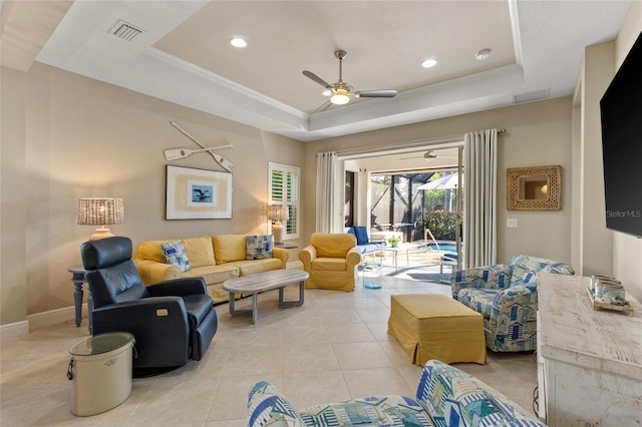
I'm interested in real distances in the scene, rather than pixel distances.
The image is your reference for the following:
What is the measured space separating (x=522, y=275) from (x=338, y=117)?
373 centimetres

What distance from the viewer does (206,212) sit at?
4.74 meters

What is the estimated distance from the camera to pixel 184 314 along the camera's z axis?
2.25 metres

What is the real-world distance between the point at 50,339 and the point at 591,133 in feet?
17.9

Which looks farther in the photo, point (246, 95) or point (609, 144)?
point (246, 95)

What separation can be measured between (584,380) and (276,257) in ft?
13.9

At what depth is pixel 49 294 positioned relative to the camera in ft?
10.7

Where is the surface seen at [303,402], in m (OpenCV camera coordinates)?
(-0.12, 1.28, 1.98)

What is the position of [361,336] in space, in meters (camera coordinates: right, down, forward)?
(0.42, 1.27, 3.03)

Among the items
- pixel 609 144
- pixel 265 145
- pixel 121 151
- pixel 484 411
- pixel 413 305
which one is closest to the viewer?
pixel 484 411

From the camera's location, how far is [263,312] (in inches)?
146

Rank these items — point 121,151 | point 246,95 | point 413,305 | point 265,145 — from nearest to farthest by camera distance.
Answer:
point 413,305 < point 121,151 < point 246,95 < point 265,145

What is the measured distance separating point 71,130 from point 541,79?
17.8 feet

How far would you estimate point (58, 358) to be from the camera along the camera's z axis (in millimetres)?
2510

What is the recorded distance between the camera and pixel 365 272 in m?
6.25

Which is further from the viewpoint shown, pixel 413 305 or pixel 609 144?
pixel 413 305

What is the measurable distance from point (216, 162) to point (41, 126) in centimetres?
214

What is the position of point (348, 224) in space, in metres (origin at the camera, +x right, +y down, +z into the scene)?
(0.83, 0.32, 8.77)

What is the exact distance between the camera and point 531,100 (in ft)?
13.1

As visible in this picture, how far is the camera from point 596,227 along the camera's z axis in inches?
103

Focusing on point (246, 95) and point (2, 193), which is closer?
point (2, 193)

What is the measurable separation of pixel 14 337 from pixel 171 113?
10.3 ft

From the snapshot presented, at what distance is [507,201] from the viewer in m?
4.23
